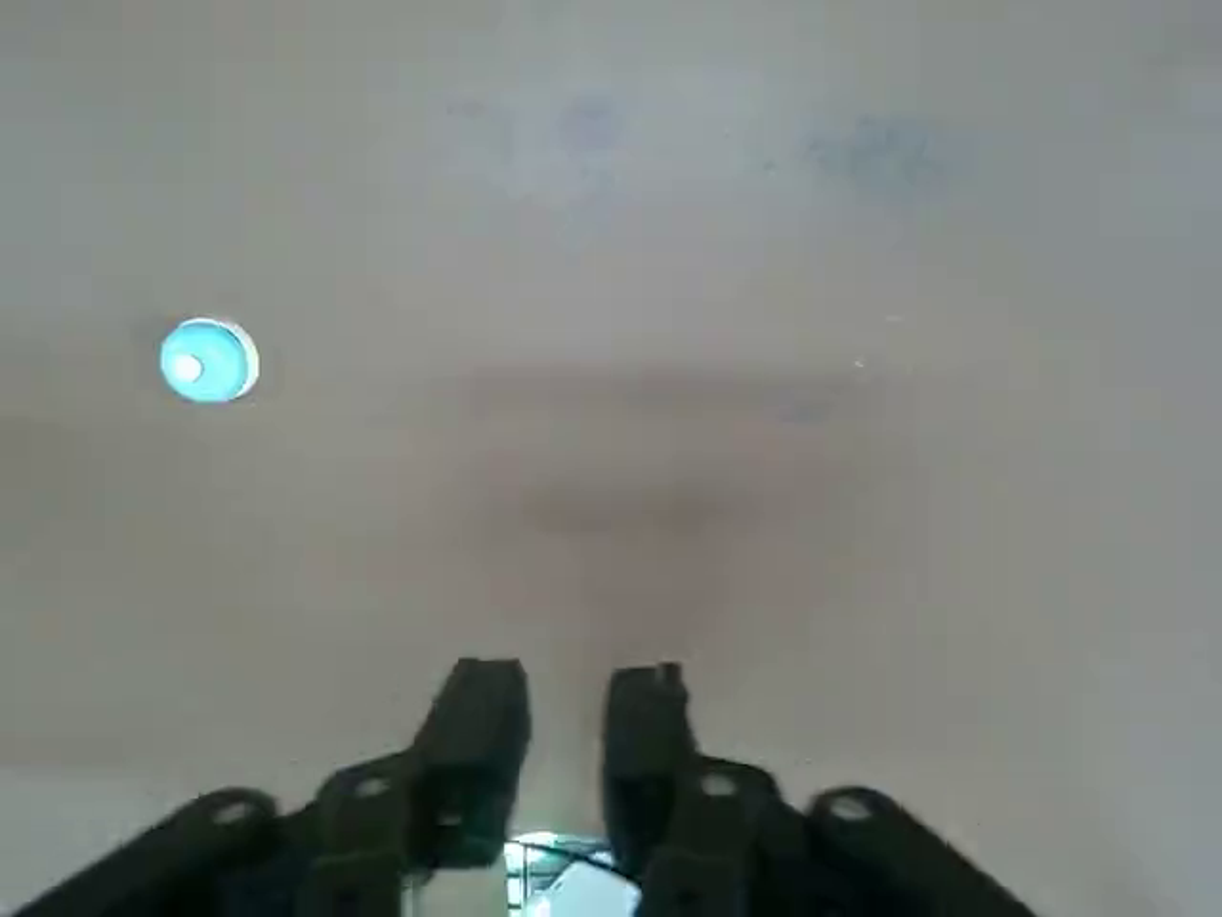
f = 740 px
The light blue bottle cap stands 3.8 centimetres high.
